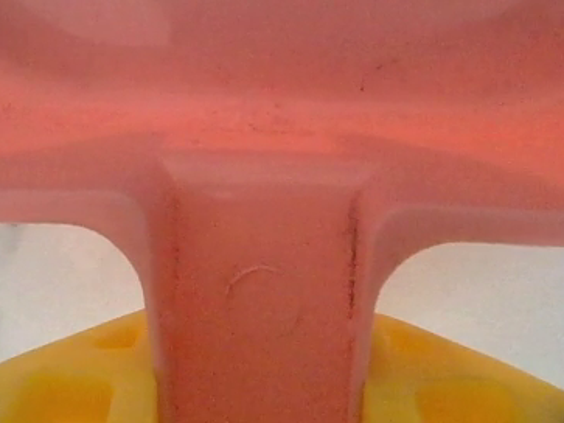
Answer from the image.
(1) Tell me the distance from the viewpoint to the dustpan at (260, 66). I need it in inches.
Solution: Roughly 4 inches from the viewpoint.
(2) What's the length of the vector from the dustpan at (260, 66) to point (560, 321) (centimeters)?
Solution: That's roughly 7 centimeters.
